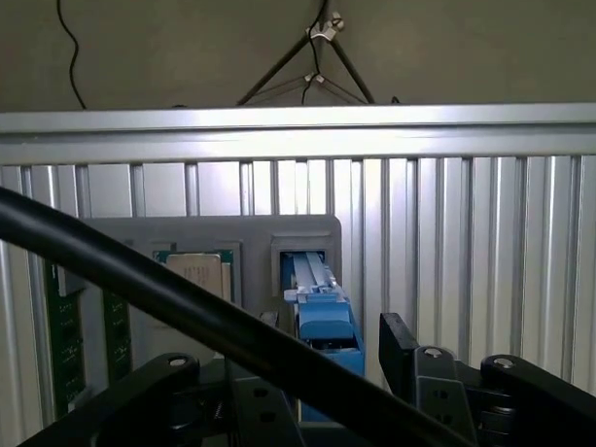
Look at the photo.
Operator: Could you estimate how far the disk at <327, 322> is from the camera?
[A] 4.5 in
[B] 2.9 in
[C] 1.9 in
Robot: [A] 4.5 in
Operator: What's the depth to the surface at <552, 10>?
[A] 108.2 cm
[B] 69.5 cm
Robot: [A] 108.2 cm
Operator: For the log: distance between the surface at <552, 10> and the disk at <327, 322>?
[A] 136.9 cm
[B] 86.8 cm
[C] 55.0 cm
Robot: [A] 136.9 cm
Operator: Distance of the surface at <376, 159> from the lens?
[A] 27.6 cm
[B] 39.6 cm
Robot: [A] 27.6 cm
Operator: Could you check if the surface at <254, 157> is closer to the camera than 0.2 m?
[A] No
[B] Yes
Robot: [A] No
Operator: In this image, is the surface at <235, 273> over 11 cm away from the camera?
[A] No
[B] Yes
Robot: [B] Yes
